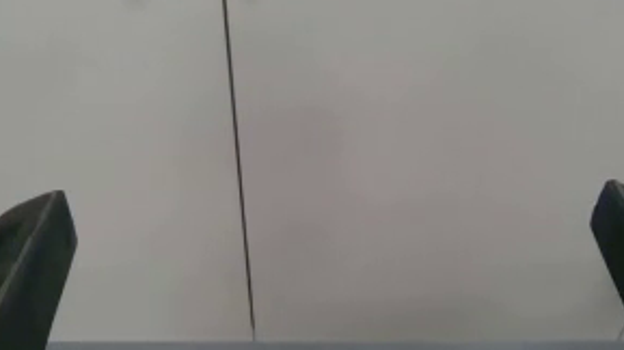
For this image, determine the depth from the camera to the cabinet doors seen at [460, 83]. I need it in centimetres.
approx. 57.5 centimeters
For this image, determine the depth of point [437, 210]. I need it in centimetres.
approx. 66.0 centimeters
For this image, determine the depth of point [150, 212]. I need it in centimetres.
approx. 64.9 centimeters
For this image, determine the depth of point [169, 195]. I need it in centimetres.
approx. 63.7 centimeters
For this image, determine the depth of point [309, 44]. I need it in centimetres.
approx. 55.0 centimeters
